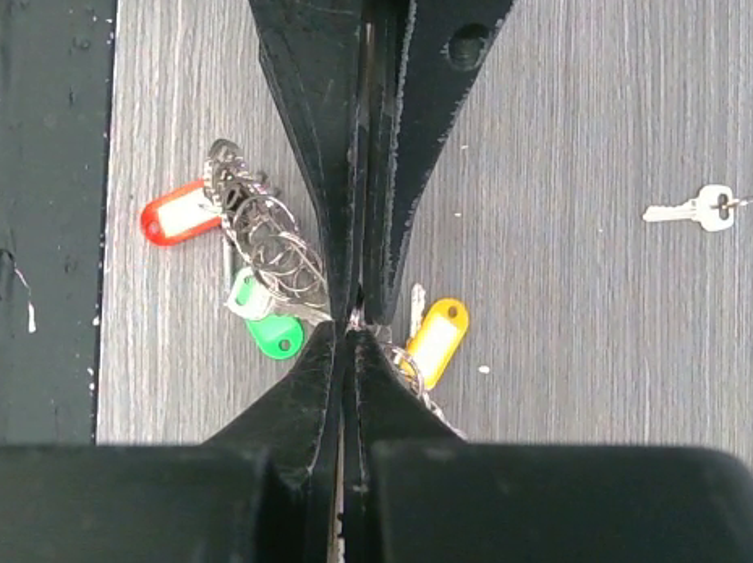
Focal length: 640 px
If the silver key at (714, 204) were picked up and set down at the yellow tag at (444, 325), it would have traveled across the image to the left.
To place the yellow tag at (444, 325) at the red tag at (175, 217), the robot would have to move it horizontally to the left in the image.
For the yellow tag at (444, 325) versus the red tag at (175, 217) in the camera frame, the vertical direction is down.
In image terms, the vertical direction the silver key must move to reach the yellow tag at (444, 325) is down.
